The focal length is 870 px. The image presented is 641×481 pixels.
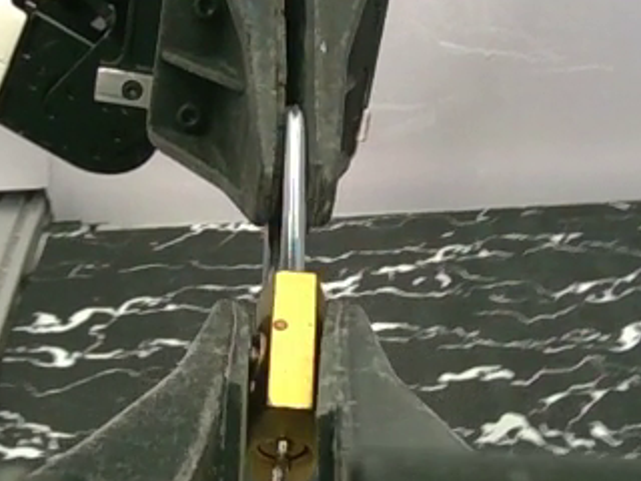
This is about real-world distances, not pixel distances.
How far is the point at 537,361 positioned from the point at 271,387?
0.535 meters

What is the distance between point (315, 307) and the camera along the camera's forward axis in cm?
14.4

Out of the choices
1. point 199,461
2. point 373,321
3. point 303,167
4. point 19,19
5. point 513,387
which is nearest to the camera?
point 199,461

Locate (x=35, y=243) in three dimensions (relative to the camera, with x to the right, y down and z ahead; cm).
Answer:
(-25.3, 0.2, 77.5)

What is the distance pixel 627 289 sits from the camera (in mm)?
699

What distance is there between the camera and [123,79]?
9.74 inches

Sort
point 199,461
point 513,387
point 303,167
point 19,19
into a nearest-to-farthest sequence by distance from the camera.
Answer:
point 199,461 → point 303,167 → point 19,19 → point 513,387

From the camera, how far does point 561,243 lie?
0.750m

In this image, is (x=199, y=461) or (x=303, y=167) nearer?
(x=199, y=461)

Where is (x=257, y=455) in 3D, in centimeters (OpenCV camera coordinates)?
(-0.9, 3.2, 13.1)

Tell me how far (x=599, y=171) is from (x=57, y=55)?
25.07 inches

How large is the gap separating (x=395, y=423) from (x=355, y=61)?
15.8 cm

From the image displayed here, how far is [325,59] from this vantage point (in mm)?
190

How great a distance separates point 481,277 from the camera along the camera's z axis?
71.5 centimetres

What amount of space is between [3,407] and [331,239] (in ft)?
0.980

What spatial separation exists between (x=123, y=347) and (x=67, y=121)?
346 millimetres

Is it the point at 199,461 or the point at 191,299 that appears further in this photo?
the point at 191,299

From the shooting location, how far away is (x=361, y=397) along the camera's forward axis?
9.8cm

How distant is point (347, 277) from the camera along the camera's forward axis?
719mm

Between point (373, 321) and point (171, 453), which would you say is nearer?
point (171, 453)

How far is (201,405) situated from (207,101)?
0.478 ft

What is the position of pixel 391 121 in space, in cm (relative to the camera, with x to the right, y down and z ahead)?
(6.5, -10.9, 79.0)

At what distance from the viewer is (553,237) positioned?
2.484 feet
